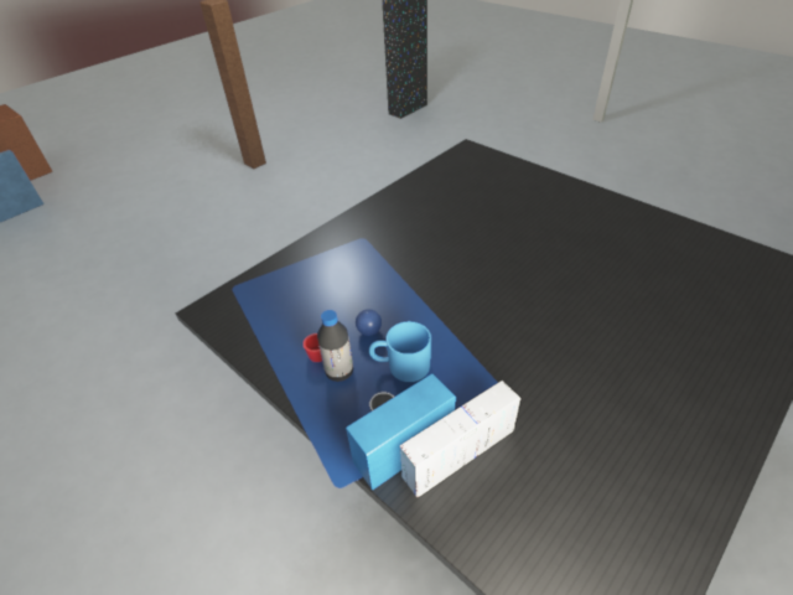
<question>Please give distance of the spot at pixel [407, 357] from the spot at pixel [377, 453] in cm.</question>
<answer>22</answer>
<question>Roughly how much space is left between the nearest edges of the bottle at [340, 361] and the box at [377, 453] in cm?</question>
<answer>17</answer>
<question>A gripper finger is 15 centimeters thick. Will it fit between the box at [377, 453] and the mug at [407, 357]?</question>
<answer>Nope.</answer>
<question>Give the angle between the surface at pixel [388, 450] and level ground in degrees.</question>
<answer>90</answer>
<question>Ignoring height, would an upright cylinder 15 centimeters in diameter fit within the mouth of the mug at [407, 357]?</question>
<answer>Nope.</answer>
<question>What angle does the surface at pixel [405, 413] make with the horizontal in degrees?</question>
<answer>0</answer>
